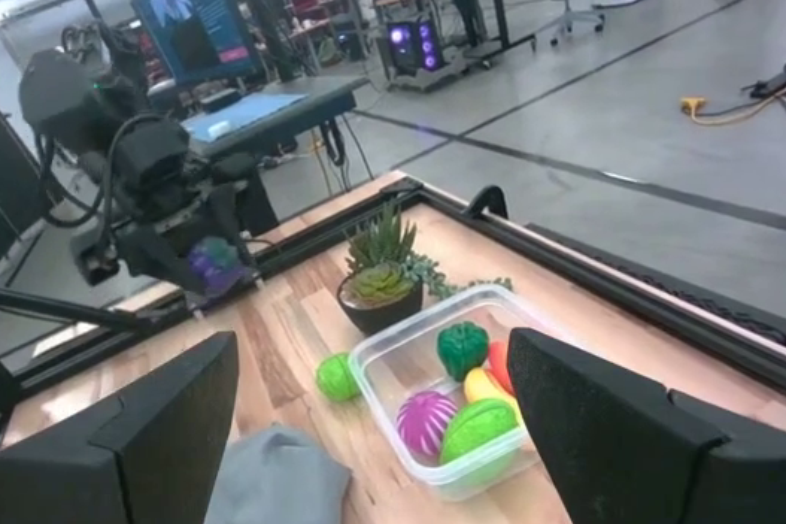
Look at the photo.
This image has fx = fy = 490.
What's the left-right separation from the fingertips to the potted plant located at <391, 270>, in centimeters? right: 5.9 cm
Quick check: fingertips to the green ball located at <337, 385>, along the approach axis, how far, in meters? 0.322 m
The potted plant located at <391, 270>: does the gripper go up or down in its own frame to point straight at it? down
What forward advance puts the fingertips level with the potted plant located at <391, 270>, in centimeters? 41.0 cm
